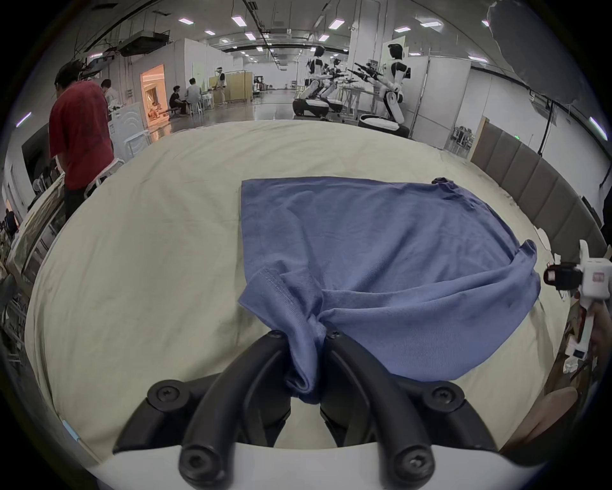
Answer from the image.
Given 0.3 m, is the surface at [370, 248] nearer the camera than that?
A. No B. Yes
B
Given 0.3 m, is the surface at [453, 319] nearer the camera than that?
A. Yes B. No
A
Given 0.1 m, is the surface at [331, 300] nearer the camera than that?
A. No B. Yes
A
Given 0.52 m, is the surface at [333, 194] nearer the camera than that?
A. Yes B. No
A
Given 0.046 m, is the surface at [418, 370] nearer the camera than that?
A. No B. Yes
A
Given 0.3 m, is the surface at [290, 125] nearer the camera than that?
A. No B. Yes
A
